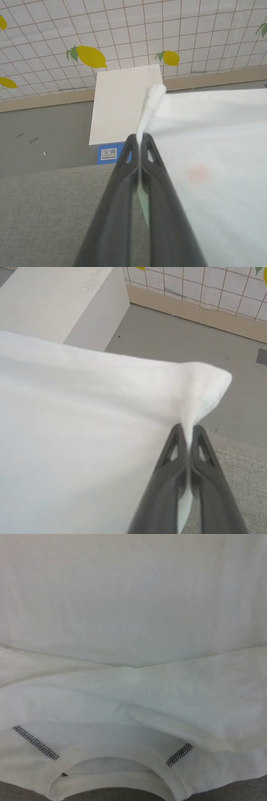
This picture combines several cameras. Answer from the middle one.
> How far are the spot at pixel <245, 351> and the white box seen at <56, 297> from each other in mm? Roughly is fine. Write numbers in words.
four hundred eighty-four millimetres
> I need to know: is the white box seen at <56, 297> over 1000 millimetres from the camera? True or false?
false
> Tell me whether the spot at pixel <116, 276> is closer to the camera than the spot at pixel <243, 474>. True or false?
false
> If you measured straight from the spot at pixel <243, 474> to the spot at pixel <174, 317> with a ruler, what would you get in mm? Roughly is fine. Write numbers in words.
five hundred ninety-six millimetres
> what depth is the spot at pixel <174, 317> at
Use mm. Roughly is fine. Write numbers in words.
six hundred eighty millimetres
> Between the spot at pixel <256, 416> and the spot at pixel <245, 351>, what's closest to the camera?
the spot at pixel <256, 416>
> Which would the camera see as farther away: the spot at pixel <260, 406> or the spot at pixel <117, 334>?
the spot at pixel <117, 334>
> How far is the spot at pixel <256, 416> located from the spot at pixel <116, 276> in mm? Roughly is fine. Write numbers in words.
four hundred ninety millimetres
